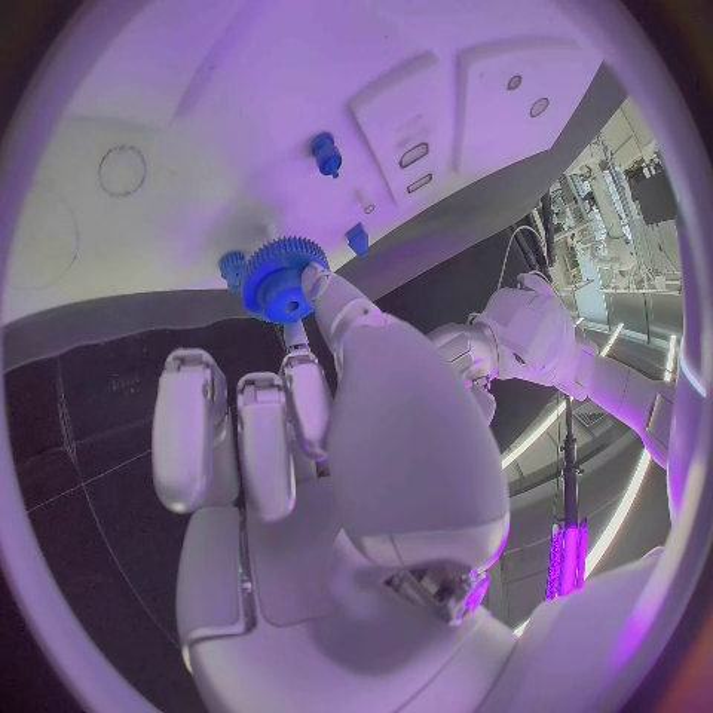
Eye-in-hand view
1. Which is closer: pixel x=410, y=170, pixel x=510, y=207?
Pixel x=410, y=170.
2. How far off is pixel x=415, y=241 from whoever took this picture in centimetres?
30.6 centimeters.
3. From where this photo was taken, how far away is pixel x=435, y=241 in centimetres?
34.6 centimeters.
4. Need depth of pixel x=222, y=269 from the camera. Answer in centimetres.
13.5 centimeters.
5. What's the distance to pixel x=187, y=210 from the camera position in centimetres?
7.9 centimeters.
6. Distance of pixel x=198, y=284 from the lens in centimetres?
14.3 centimeters.
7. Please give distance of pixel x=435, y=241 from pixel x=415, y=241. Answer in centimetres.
7.5 centimeters.
